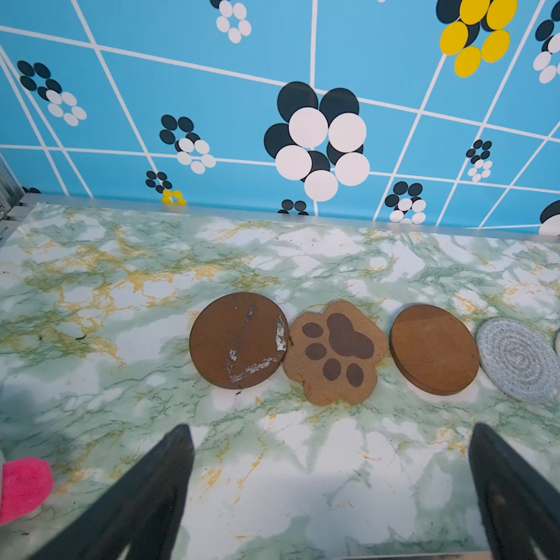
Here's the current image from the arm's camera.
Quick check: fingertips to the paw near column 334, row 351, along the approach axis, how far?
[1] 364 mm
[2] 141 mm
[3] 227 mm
3
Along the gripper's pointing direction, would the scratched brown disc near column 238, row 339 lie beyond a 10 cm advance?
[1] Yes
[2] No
1
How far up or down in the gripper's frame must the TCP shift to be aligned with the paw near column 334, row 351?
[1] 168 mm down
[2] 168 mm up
1
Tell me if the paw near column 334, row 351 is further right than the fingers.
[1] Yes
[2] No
1
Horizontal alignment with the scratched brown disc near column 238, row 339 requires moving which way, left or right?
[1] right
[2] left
2
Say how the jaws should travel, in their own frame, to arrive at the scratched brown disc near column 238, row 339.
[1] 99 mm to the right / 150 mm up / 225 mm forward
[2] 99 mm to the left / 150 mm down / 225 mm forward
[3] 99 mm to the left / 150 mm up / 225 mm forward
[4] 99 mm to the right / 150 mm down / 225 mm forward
2
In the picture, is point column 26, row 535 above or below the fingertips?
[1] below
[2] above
1
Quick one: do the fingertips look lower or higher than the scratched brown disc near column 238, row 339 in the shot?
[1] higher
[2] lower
2
